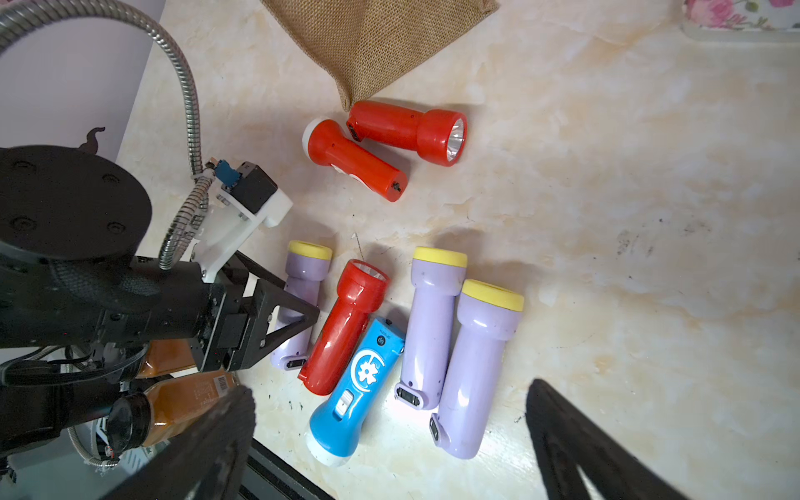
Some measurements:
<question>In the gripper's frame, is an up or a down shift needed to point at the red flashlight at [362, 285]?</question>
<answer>Down</answer>
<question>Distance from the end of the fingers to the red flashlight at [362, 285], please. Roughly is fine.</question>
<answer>Approx. 6 in</answer>
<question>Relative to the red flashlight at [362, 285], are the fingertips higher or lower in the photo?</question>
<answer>Lower</answer>
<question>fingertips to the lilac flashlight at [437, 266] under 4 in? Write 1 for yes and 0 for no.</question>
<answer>0</answer>
